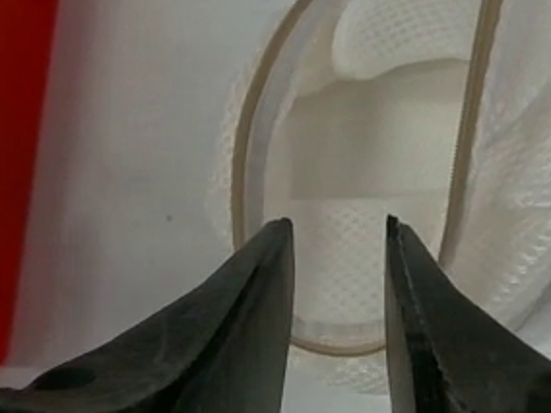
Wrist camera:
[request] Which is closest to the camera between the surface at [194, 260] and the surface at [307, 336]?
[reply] surface at [307, 336]
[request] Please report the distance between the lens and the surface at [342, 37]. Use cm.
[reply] 29.9
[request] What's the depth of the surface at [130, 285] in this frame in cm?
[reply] 39.8
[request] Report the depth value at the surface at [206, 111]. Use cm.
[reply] 38.8
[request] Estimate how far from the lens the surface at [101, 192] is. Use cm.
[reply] 42.3
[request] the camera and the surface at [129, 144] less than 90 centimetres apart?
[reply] Yes
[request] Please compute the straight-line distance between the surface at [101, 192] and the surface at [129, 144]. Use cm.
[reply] 3.0
